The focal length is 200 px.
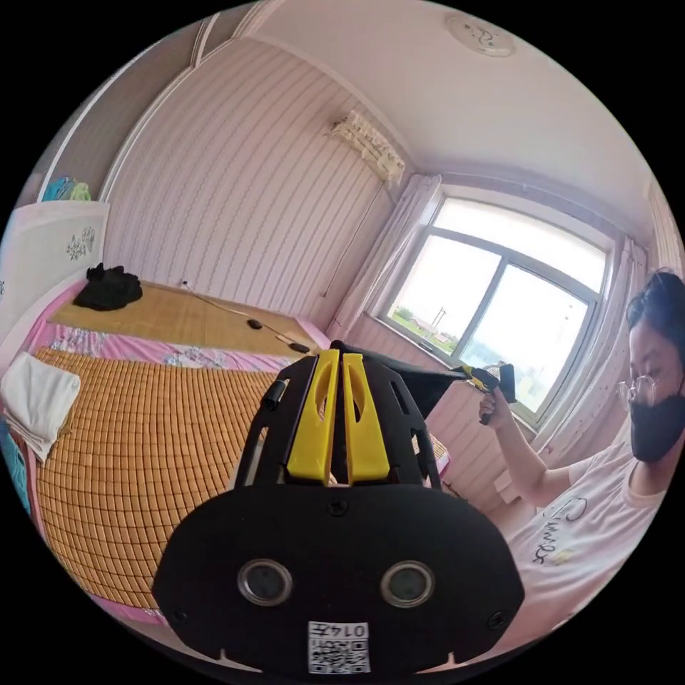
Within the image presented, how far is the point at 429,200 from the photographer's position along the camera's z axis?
1.91 m

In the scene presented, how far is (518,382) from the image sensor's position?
53.98 inches

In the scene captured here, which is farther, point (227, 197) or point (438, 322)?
point (438, 322)

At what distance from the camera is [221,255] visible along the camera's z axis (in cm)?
142.0

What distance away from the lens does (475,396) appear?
4.751 feet

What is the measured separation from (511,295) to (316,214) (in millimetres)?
2056

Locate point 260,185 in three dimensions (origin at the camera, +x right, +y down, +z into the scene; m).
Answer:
(-0.723, -1.404, 1.295)

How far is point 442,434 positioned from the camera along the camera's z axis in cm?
159.3

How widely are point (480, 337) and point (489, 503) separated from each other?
151.6 cm

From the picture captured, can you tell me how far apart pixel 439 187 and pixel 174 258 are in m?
3.05

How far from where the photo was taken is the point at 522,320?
139.5 centimetres

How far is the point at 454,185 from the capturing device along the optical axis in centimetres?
174.6

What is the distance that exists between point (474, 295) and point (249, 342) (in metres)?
2.01

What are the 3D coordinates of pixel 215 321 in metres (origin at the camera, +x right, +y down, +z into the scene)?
(-0.830, -0.177, 1.123)

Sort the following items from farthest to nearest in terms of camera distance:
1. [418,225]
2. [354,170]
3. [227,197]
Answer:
[418,225] > [354,170] > [227,197]

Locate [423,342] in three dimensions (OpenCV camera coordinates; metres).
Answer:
(0.782, -0.069, 1.903)

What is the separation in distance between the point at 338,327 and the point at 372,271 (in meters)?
0.76

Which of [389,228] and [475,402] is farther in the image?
[389,228]

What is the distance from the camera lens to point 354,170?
1634 mm

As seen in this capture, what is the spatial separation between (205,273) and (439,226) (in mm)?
2606

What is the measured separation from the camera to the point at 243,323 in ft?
4.24

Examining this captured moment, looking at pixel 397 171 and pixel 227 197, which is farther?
pixel 397 171

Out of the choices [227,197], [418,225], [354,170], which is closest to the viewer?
[227,197]
